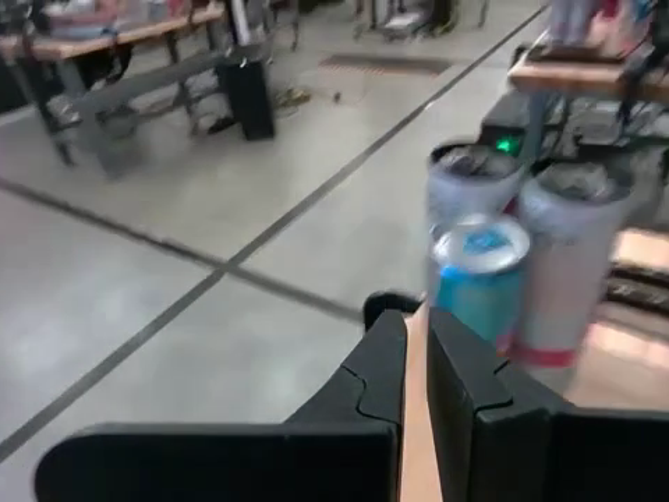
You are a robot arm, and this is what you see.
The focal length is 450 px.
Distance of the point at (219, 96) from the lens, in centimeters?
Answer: The distance between the lens and the point at (219, 96) is 380.3 centimeters.
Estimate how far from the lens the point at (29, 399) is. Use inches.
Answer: In camera coordinates, the point at (29, 399) has a depth of 64.5 inches.
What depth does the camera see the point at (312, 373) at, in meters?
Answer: The camera sees the point at (312, 373) at a depth of 1.579 meters.
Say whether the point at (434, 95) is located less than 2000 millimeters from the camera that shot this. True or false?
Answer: False.
